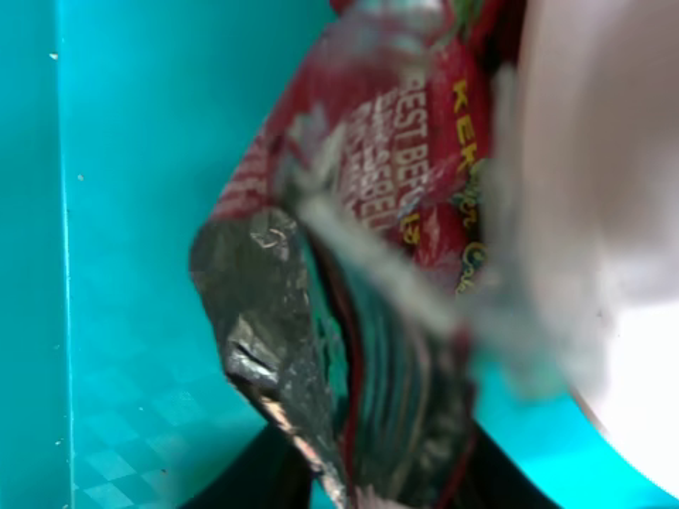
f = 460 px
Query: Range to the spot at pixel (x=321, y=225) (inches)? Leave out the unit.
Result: 2.4
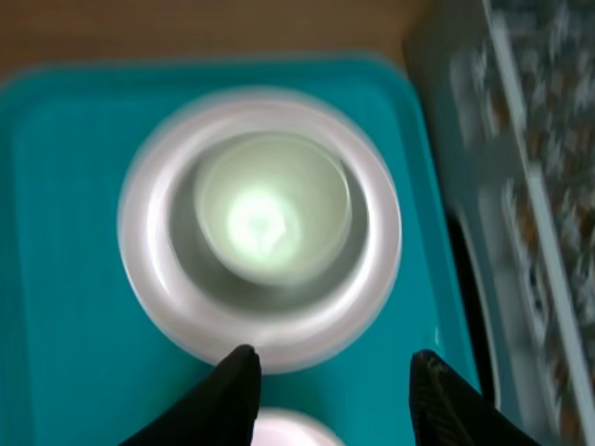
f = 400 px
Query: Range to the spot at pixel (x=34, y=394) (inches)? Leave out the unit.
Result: 10.2
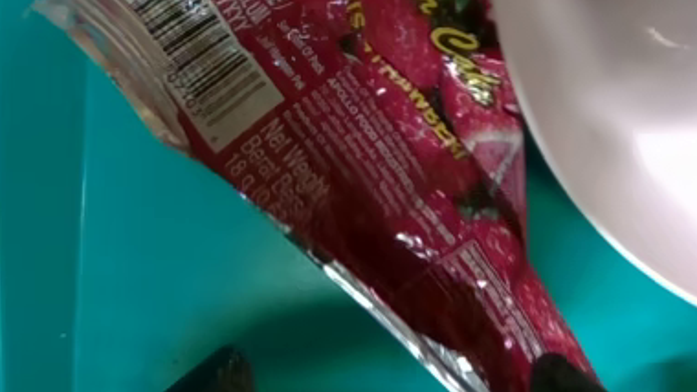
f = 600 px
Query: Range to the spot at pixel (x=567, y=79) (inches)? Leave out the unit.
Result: 4.1
